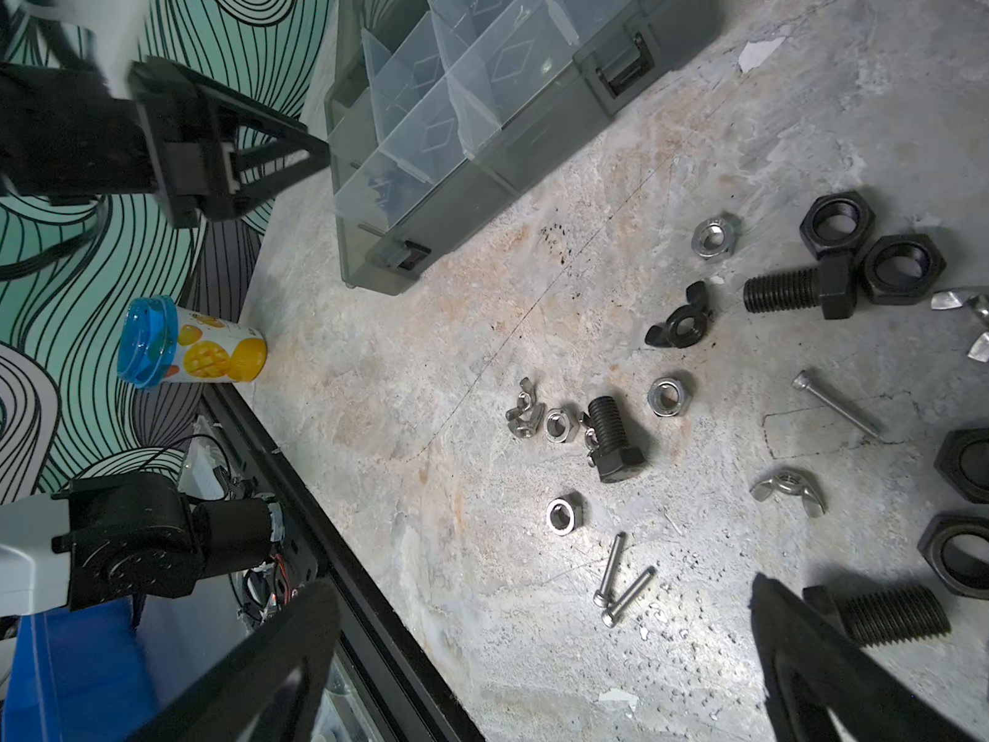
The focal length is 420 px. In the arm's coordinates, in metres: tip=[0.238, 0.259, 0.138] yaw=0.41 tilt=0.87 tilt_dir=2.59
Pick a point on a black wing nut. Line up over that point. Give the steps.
Black wing nut: at (682, 317)
Going straight down, the gripper lands at: (691, 532)
Error right in the image ≈ 0.008 m (as if seen from straight overhead; perspective puts the point's pixel left of the landing spot)
Error up in the image ≈ 0.096 m
Image right, in the arm's axes = (cos(yaw), sin(yaw)) = (cos(0.41), sin(0.41)) = (0.917, 0.399)
Image up, in the arm's axes = (-sin(yaw), cos(yaw)) = (-0.399, 0.917)
Move = error right × image right + error up × image up = 0.008 × (0.917, 0.399) + 0.096 × (-0.399, 0.917) = (-0.031, 0.091) m
Goal = tip + move = (0.238, 0.259) + (-0.031, 0.091) = (0.207, 0.350) m
Distance to move = √((-0.031)² + 0.091²) = 0.096 m
Lined up to begin with (within 0.02 m)? 0.096 ≥ 0.02, so no
